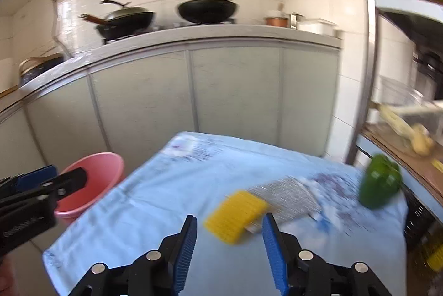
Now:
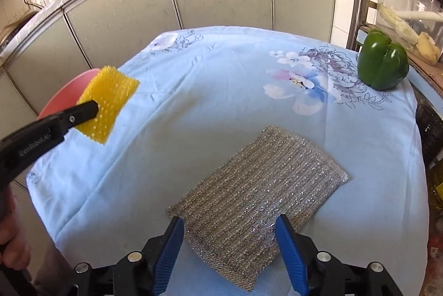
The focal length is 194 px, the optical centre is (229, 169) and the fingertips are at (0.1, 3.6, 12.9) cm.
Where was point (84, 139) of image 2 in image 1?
[111, 242]
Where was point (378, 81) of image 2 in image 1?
[375, 202]
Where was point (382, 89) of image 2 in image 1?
[377, 207]
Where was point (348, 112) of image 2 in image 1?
[347, 241]
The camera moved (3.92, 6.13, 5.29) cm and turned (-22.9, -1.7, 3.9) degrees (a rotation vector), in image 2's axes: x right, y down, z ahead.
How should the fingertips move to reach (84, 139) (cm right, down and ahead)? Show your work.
Match in image 1: (111, 242)
Lens distortion: too large to triangulate
Estimated depth ≈ 21.4 cm
Right of the camera ≈ -20.4 cm
Down from the camera ≈ -4.1 cm
From the fingertips = (right, down, depth) - fingertips = (-20.4, -4.1, 21.4) - (0.1, 3.6, 12.9) = (-20.5, -7.7, 8.5) cm
Between the fingers? no
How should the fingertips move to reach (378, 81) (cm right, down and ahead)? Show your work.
Match in image 1: (375, 202)
Lens distortion: too large to triangulate
Estimated depth ≈ 18.3 cm
Right of the camera ≈ 20.3 cm
Down from the camera ≈ -11.9 cm
From the fingertips = (right, down, depth) - fingertips = (20.3, -11.9, 18.3) - (0.1, 3.6, 12.9) = (20.2, -15.5, 5.4) cm
Between the fingers? no
